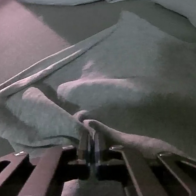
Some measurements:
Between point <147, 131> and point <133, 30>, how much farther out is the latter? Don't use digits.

nine centimetres

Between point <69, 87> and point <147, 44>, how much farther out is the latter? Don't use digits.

four centimetres

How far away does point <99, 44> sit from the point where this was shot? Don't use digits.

twenty-five centimetres

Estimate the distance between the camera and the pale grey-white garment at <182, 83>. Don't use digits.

twenty centimetres

